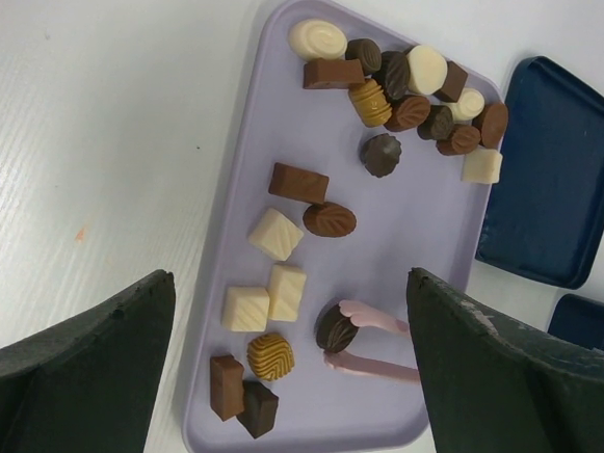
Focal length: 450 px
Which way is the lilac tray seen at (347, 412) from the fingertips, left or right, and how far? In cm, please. 4.3 cm right
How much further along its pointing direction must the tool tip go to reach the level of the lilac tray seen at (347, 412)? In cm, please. 2.5 cm
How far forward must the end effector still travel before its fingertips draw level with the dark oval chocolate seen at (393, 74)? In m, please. 0.189 m
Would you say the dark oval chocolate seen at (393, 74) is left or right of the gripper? Right
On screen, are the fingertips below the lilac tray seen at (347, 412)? No
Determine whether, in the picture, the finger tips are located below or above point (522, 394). Above
